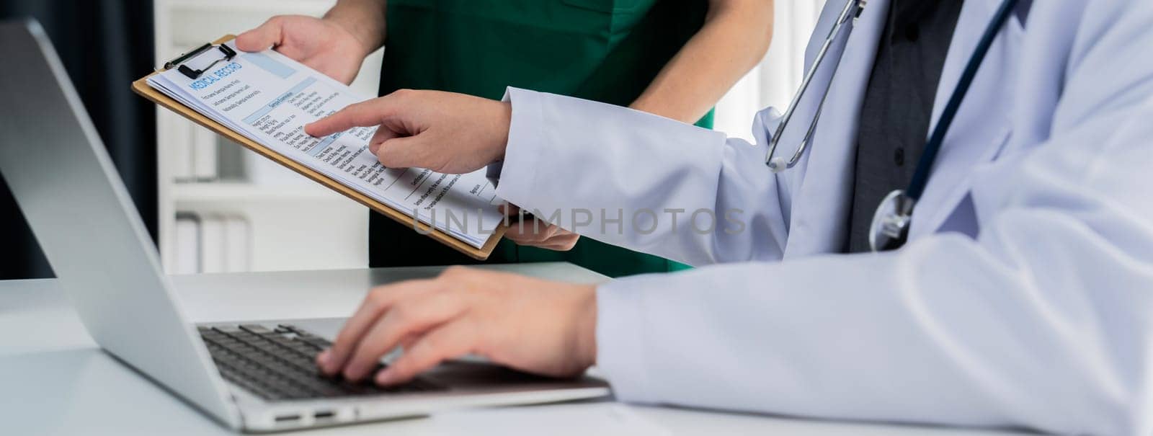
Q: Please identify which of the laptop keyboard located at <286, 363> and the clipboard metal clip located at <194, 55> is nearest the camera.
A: laptop keyboard
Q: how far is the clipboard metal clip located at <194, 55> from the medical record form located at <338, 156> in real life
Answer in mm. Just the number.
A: 144
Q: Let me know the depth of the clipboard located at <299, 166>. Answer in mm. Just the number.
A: 1126
